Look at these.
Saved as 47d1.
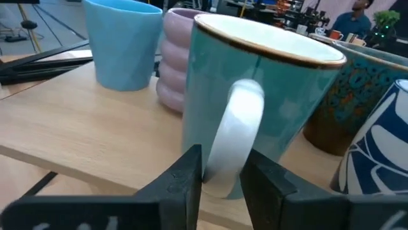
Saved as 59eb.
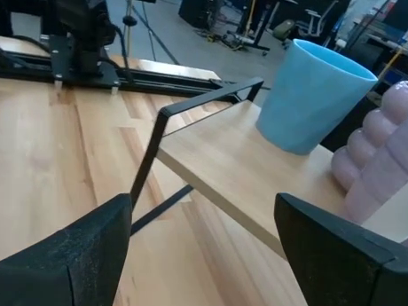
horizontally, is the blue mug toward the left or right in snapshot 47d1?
right

